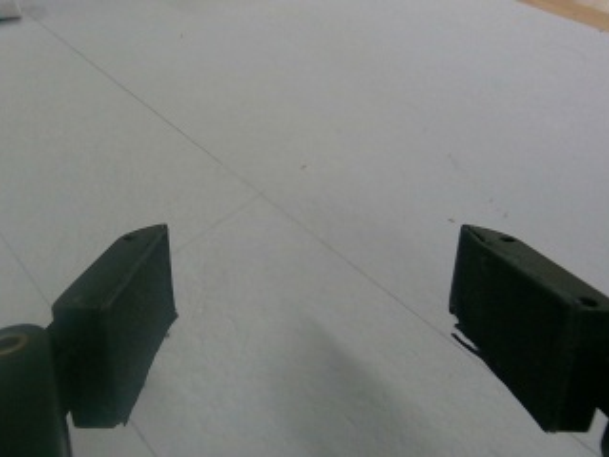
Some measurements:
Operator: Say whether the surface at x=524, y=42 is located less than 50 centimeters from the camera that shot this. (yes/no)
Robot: yes
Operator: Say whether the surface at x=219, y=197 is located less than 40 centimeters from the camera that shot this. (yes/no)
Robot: yes
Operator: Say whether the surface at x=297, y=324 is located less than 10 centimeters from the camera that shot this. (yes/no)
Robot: no
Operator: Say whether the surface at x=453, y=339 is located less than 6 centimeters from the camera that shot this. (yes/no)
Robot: no
